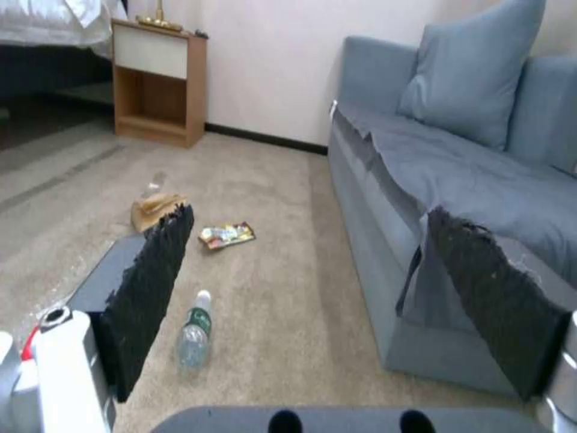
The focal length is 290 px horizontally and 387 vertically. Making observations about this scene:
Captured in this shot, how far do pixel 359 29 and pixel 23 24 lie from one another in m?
1.59

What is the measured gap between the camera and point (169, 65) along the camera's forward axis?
1.48 metres

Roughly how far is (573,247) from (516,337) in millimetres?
581

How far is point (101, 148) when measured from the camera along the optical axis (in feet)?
4.51

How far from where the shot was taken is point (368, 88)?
1722 millimetres

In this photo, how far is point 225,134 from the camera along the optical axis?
1.95m

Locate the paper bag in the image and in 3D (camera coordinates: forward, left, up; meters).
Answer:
(152, 207), at (0.910, 0.426, 0.023)

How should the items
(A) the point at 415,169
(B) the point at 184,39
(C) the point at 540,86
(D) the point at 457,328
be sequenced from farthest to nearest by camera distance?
(B) the point at 184,39
(C) the point at 540,86
(A) the point at 415,169
(D) the point at 457,328

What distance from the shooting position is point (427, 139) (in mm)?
994

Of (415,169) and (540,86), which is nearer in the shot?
(415,169)

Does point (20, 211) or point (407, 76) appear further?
point (407, 76)

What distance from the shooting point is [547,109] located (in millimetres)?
1047

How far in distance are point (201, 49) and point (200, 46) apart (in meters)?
0.02

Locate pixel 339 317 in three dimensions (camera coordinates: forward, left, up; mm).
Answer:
(747, -128, -194)

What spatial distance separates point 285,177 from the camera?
1498mm

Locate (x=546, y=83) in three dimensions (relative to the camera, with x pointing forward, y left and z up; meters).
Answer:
(1.053, -0.932, 0.363)

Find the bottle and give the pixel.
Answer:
(194, 337)

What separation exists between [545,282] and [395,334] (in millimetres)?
574

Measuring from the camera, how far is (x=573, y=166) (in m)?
1.03
